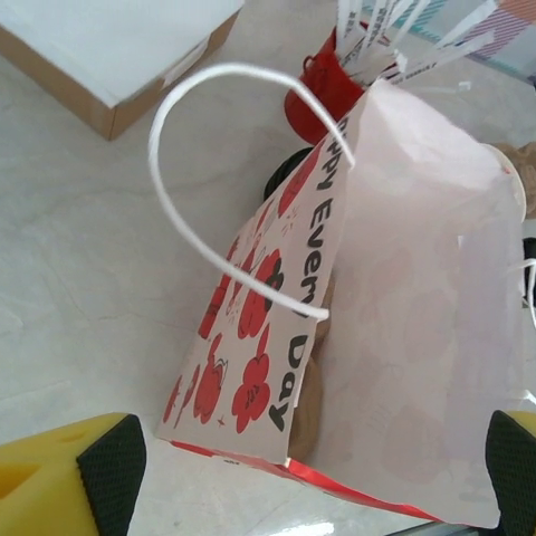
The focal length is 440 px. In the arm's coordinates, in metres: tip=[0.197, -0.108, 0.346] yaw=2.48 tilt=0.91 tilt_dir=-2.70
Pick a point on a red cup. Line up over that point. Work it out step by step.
Red cup: at (324, 77)
Going straight down, the gripper lands at: (113, 424)
Offset right in the picture ≈ 0.151 m
Offset up in the picture ≈ 0.346 m
Picture right, in the arm's axes = (cos(yaw), sin(yaw)) = (cos(2.48), sin(2.48)) = (-0.789, 0.614)
Picture up, in the arm's axes = (-sin(yaw), cos(yaw)) = (-0.614, -0.789)
Move = offset right · picture right + offset up · picture up = 0.151 · (-0.789, 0.614) + 0.346 · (-0.614, -0.789) = (-0.332, -0.180) m
Goal = tip + move = (0.197, -0.108) + (-0.332, -0.180) = (-0.135, -0.288) m
Length of the move = √((-0.332)² + (-0.180)²) = 0.378 m
Lined up before the move (within 0.02 m)? 0.378 ≥ 0.02, so no
